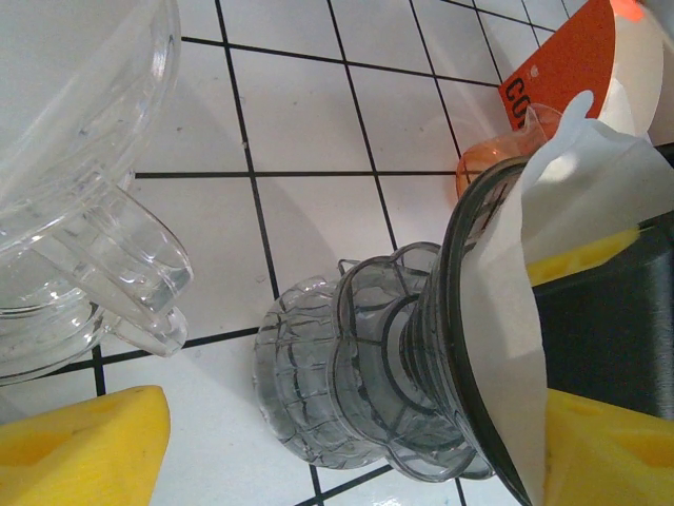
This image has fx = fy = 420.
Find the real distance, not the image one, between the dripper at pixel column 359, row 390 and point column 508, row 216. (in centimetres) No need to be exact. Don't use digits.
Ten centimetres.

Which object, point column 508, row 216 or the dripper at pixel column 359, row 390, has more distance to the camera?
The dripper at pixel column 359, row 390.

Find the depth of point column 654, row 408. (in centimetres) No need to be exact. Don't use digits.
Ten centimetres.

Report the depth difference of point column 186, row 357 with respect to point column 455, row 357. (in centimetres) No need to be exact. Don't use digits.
Fourteen centimetres.

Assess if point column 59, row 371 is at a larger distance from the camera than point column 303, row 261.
No.

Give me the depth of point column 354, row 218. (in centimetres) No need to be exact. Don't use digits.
Thirty centimetres.

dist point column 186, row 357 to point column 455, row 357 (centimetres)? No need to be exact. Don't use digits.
Eighteen centimetres.

